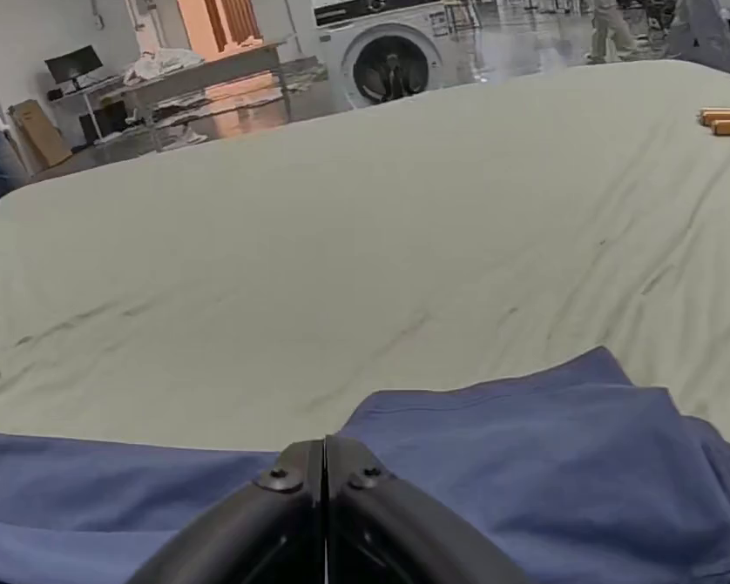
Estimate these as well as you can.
Prompt: Which is farther out, the surface at (8, 558) or the surface at (64, 347)?
Response: The surface at (64, 347)

Prompt: Which is farther out, the surface at (94, 382) or the surface at (445, 237)?
Response: The surface at (445, 237)

Prompt: Which is farther out, the surface at (464, 204) or the surface at (208, 35)?
Response: The surface at (208, 35)

Prompt: Depth reading at the surface at (79, 325)?
Response: 0.513m

